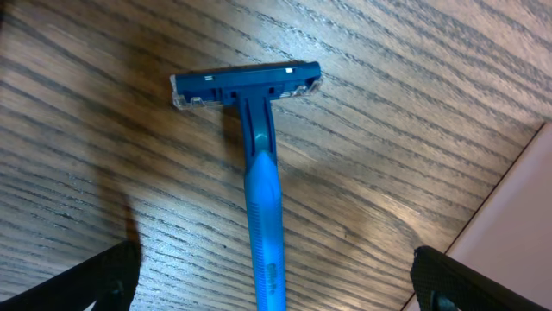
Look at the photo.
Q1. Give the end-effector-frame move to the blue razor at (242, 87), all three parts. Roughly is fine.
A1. 1 cm to the left; 6 cm up; 1 cm forward

